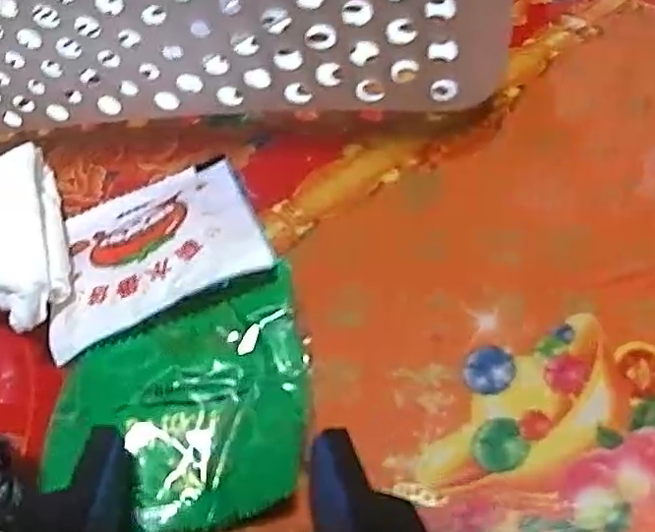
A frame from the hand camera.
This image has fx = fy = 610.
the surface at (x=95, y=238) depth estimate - 7.1 inches
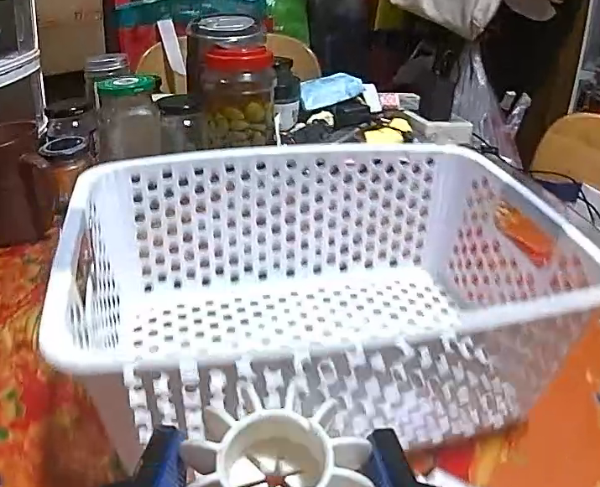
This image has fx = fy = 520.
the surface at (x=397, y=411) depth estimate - 9.7 inches
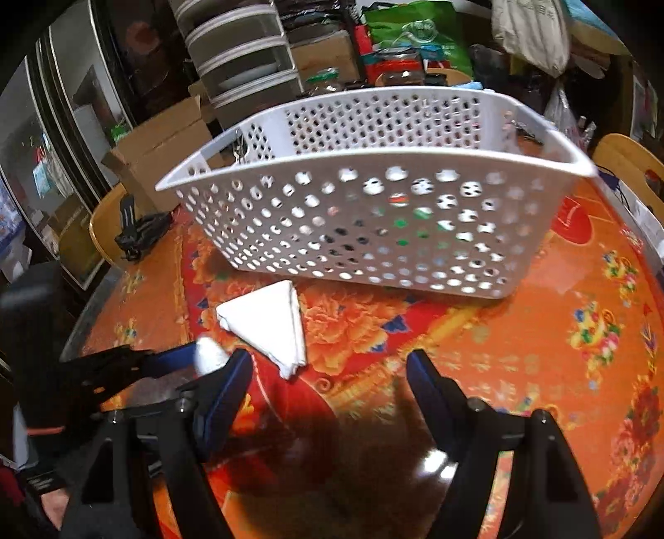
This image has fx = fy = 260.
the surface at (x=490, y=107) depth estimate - 7.1 inches
